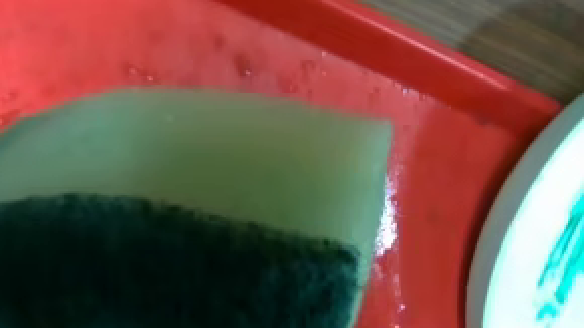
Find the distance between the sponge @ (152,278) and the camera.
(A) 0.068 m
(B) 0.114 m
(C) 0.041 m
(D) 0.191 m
A
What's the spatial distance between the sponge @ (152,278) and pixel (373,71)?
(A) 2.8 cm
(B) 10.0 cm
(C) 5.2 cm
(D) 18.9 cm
D
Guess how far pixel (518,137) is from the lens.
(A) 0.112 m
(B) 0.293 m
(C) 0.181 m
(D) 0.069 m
B
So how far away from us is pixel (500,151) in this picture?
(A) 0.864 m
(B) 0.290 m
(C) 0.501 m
B
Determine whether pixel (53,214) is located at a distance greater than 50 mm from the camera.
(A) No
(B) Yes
B
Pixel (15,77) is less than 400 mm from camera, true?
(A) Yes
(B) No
A
